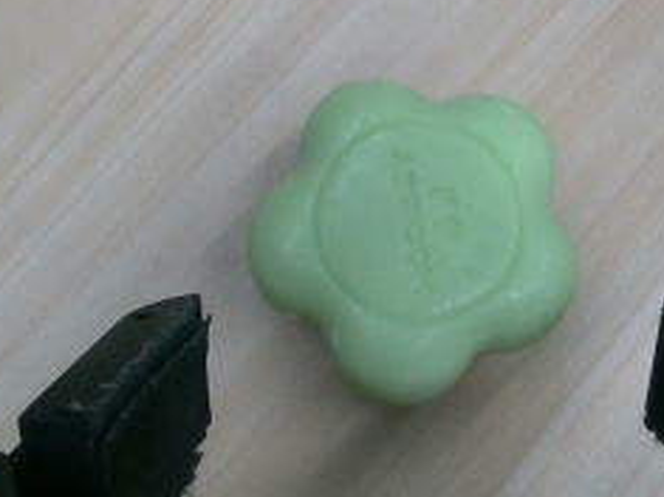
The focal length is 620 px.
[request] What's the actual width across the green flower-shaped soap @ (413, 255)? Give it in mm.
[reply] Just about 61 millimeters.
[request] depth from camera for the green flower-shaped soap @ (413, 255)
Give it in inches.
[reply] Depth: 4.4 inches.
